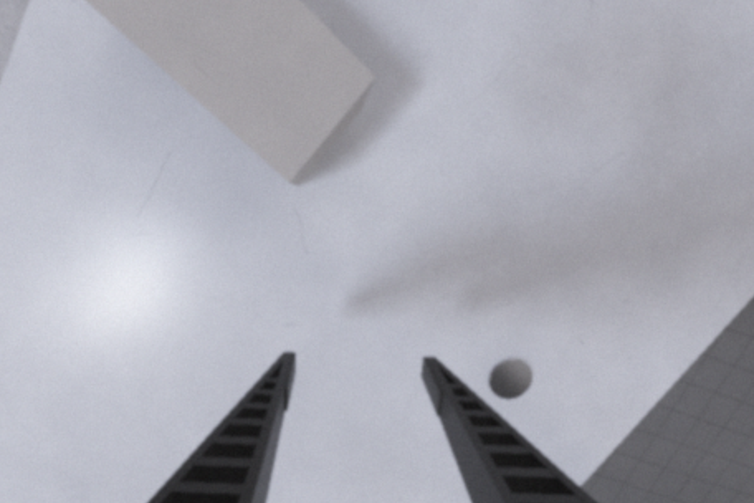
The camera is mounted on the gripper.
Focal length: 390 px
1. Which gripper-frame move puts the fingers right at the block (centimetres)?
4.5 cm left; 10.9 cm up; 0.4 cm forward
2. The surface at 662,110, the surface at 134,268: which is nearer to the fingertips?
The surface at 134,268
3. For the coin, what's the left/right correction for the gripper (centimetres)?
7.8 cm right
